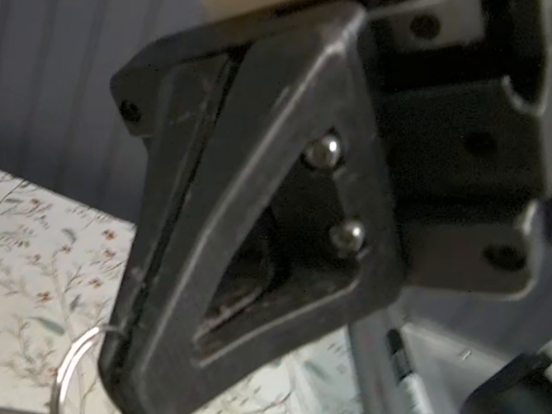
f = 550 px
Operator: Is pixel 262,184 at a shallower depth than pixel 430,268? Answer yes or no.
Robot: Yes
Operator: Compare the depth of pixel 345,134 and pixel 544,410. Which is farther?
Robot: Pixel 544,410
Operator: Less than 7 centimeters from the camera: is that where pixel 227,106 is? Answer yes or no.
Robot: No
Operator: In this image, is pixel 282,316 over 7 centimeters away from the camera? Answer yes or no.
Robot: Yes
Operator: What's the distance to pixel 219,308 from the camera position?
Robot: Approx. 13.1 centimeters
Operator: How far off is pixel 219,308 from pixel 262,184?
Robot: Approx. 3.2 centimeters
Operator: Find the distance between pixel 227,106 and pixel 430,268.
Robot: Approx. 6.3 centimeters
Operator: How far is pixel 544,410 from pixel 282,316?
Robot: Approx. 32.8 centimeters
